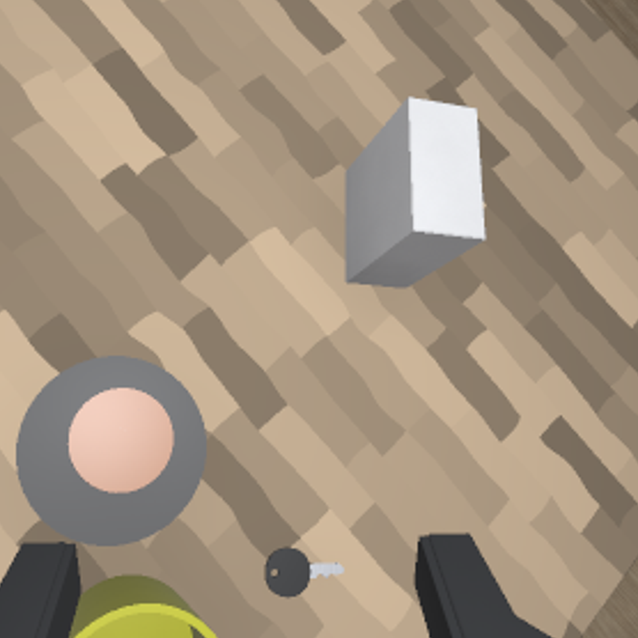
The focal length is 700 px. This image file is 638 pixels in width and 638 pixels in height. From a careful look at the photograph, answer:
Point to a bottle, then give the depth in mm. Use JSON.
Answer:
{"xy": [111, 450], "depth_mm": 200}

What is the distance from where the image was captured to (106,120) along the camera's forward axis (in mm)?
385

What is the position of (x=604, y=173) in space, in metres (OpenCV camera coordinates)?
(0.196, -0.101, 0.491)

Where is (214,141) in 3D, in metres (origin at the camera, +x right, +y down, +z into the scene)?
(-0.062, -0.105, 0.403)

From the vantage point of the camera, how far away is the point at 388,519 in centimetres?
38.6

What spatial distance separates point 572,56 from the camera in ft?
1.665

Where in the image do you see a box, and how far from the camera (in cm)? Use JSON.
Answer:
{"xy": [414, 196], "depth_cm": 33.1}

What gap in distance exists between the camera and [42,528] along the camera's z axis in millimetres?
330

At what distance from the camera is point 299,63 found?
1.423 ft

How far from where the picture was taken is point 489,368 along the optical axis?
42.7 centimetres

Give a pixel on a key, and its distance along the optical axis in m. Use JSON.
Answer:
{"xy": [294, 572], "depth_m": 0.361}

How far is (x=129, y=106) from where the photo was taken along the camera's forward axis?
39.1 centimetres

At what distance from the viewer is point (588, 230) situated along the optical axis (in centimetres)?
47.5
